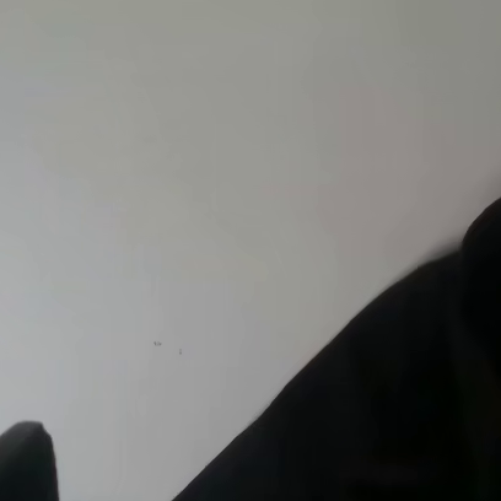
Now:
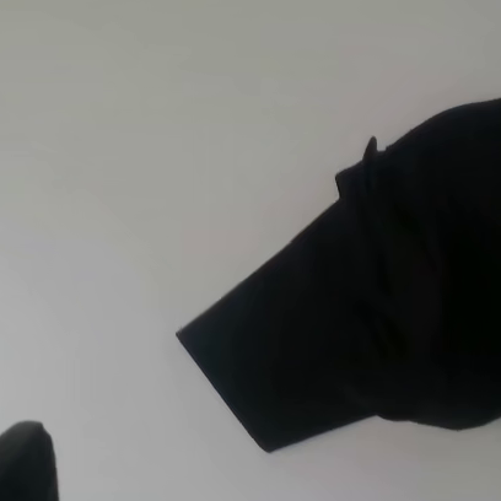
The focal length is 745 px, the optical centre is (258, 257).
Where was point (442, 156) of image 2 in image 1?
[468, 305]
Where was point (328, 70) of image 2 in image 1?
[272, 166]
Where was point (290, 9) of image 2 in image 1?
[197, 65]
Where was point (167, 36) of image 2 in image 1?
out of view
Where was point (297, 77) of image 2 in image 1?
[222, 185]
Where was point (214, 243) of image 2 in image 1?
[120, 464]
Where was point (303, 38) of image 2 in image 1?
[226, 115]
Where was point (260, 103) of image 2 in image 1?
[166, 237]
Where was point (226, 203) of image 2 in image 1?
[131, 401]
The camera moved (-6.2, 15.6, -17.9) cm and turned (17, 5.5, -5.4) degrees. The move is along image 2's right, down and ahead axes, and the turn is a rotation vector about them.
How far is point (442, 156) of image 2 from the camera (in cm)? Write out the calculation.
Match in image 1: (468, 305)
Lens distortion: small
Without the rotation = (468, 305) rotated by (-17, -5.5, 5.4) degrees = (388, 552)
Shift in y = 552 - 156 = 396 px
Pixels from centre = 552 - 257 = 295 px
Depth = (focal length * move down - pixels from centre * move ahead) / shift = (745 * 15.6 - 295 * (-17.9)) / 396 = (11622 - (-5280.5)) / 396 = 16902.5 / 396 = 42.7 cm
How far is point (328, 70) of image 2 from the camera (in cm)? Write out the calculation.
Match in image 1: (272, 166)
Lens distortion: small
Without the rotation = (272, 166) rotated by (-17, -5.5, 5.4) degrees = (198, 387)
Shift in y = 387 - 70 = 317 px
Pixels from centre = 387 - 257 = 130 px
Depth = (focal length * move down - pixels from centre * move ahead) / shift = (745 * 15.6 - 130 * (-17.9)) / 317 = (11622 - (-2327)) / 317 = 13949 / 317 = 44.0 cm
